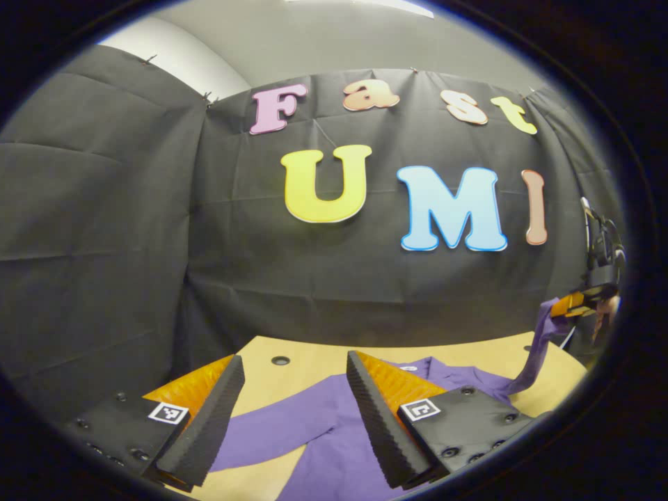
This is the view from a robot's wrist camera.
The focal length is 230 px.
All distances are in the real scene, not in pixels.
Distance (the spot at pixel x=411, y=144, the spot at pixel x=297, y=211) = 0.559 m
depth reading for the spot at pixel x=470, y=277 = 0.673 m
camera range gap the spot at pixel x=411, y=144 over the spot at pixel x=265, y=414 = 0.411 m
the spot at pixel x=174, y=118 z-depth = 0.816 m
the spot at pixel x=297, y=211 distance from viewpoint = 0.850 m
